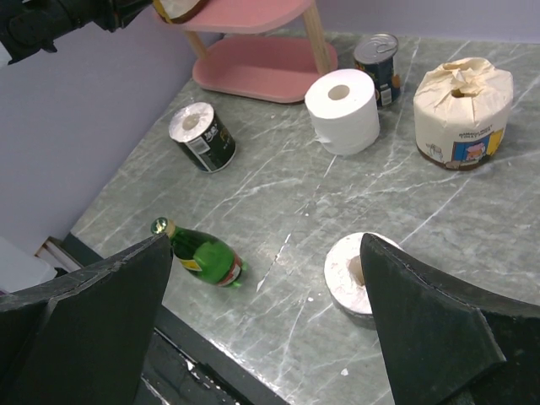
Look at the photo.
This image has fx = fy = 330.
Which way along the left-right axis of the frame is the hand from the plain white roll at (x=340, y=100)? Format: JSON
Answer: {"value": "left"}
From the viewpoint of the camera, is the plain white roll to the right or left of the green bottle? Format: JSON
Answer: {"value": "right"}
To bring the plain white roll over to the green bottle, does the robot need to move it down or up in the image? Format: JSON
Answer: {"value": "down"}
